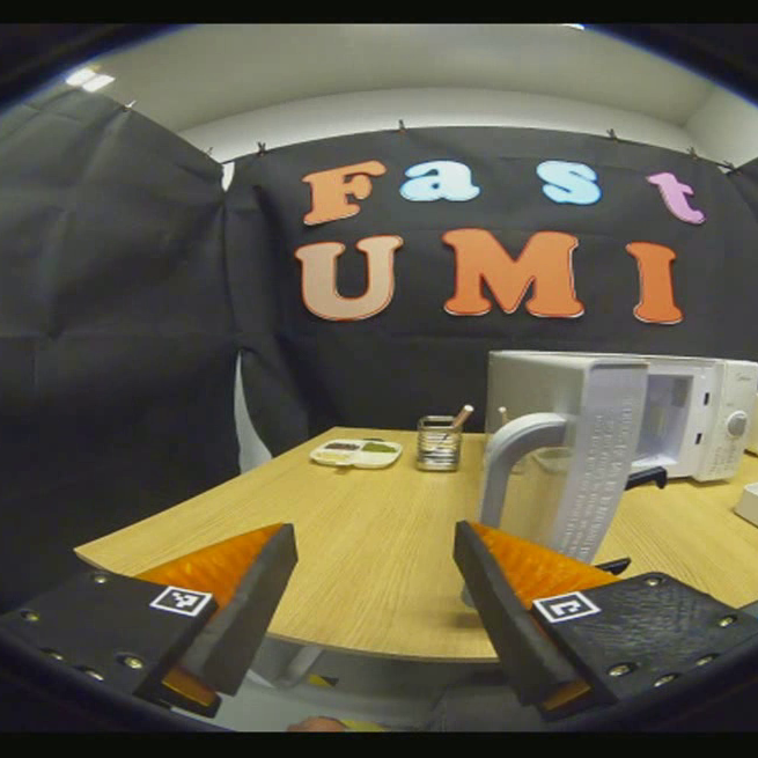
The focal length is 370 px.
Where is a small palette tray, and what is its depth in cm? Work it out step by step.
Pixel: (357, 453)
Edges: (312, 451), (401, 455)
Apparent size = √((401 − 312)² + (455 − 451)²) = 89 px
Actual size ≈ 18.4 cm
Depth = focal length × actual size ÷ apparent size = 370 × 18.4 ÷ 89 = 76.5 cm
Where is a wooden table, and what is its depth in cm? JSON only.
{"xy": [350, 541], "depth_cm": 40.8}
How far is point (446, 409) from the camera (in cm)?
103.4
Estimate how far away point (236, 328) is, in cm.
120.6
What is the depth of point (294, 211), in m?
1.087
